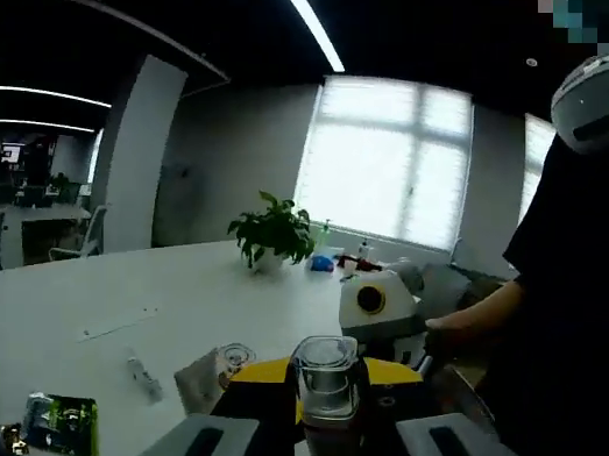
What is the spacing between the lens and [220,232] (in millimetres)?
3041

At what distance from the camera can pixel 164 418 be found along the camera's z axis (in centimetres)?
24.7

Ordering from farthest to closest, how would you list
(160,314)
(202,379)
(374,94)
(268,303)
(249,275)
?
(374,94)
(249,275)
(268,303)
(160,314)
(202,379)

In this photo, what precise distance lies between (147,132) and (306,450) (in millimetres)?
3204

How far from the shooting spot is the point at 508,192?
1824 mm

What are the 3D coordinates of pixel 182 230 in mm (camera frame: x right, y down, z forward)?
(-1784, 13, 3284)

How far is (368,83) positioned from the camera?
7.927 ft

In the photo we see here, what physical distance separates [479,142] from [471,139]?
9.5 cm

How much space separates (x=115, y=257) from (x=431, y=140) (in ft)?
8.897

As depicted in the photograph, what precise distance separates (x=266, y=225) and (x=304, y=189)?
1.725 m

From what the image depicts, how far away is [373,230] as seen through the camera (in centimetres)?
244.5

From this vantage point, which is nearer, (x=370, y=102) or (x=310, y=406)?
(x=310, y=406)

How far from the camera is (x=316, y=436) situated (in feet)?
0.273

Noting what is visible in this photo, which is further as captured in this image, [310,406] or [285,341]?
[285,341]

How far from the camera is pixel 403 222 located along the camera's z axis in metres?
2.326

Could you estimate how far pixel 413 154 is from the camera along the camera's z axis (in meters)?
2.262

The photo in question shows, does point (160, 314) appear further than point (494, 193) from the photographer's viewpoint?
No

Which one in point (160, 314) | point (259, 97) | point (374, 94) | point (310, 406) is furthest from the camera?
point (259, 97)

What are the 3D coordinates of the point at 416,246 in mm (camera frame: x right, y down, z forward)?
(1099, 167, 2252)

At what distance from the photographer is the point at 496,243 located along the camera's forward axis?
6.204 ft

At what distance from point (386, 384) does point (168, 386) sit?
428 mm

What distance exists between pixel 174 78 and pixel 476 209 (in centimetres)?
380.9

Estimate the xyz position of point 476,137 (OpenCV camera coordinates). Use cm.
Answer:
(171.5, -97.0, 194.1)
